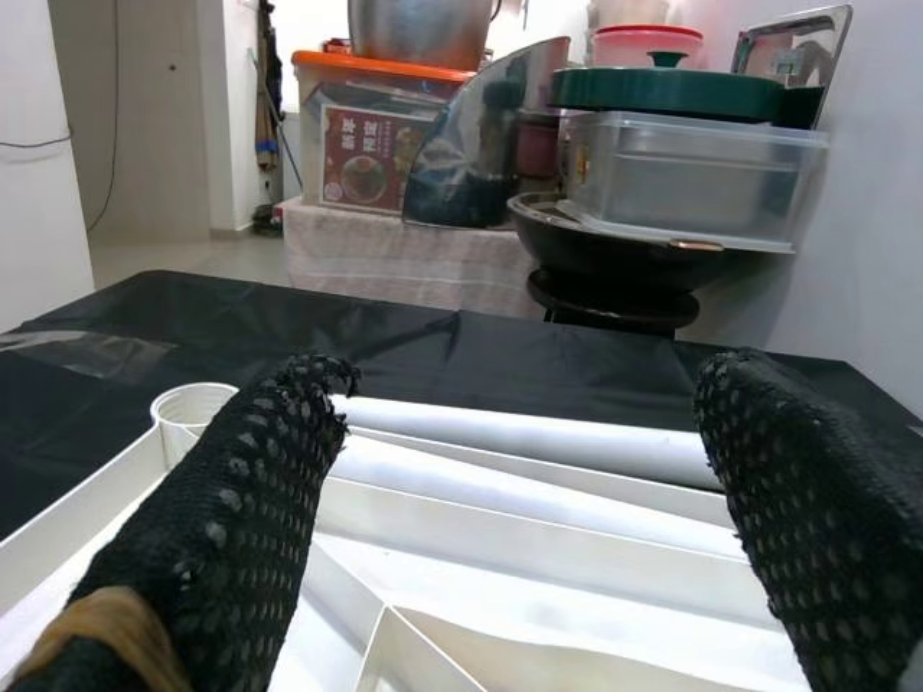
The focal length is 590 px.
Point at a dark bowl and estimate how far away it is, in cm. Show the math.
Position in the image: (558, 241)
Endpoints: (514, 219), (710, 281)
Size in pixels = √((710 − 514)² + (281 − 219)²) = 206 px
Actual size ≈ 29.1 cm
Distance from the camera = focal length × actual size ÷ size in pixels = 590 × 29.1 ÷ 206 = 83.3 cm
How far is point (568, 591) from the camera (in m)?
0.276
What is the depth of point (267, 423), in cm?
7.3
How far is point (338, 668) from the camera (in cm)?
23.5
